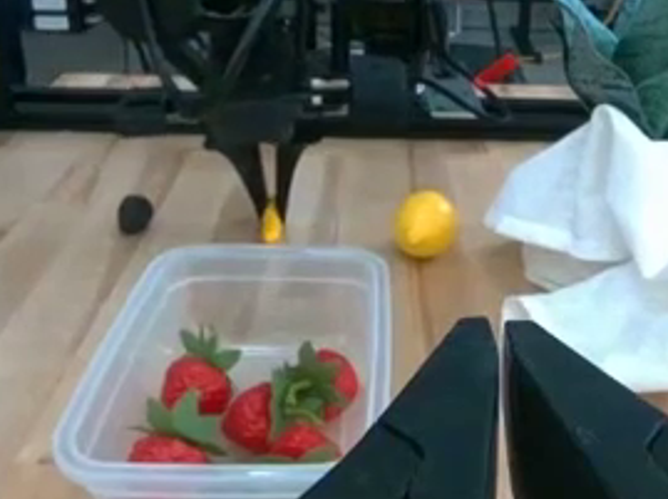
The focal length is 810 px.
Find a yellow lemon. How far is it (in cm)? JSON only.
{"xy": [425, 217], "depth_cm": 51.5}
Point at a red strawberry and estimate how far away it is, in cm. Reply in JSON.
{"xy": [160, 450], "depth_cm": 31.0}
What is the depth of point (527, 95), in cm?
79.7
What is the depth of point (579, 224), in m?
0.452
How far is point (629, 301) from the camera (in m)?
0.425
